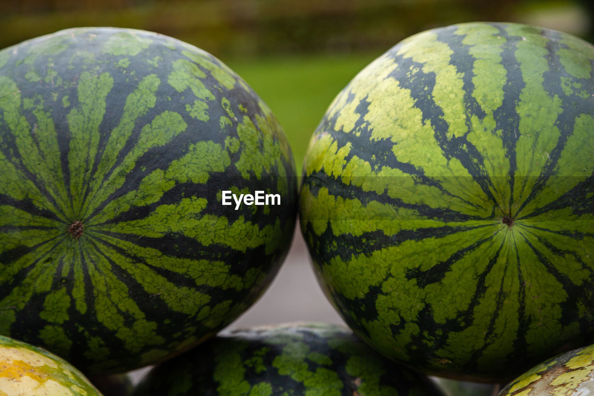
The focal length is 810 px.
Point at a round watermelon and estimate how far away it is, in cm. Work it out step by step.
Location: (284, 366)
Endpoints: (154, 368), (427, 378)
Size in the image = √((427 - 154)² + (378 - 368)²) = 273 px
Real size ≈ 22.0 cm
Distance from the camera = focal length × real size / size in the image = 810 × 22.0 / 273 = 65.3 cm
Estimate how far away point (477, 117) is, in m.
0.555
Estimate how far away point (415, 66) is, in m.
0.603
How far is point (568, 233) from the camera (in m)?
0.542
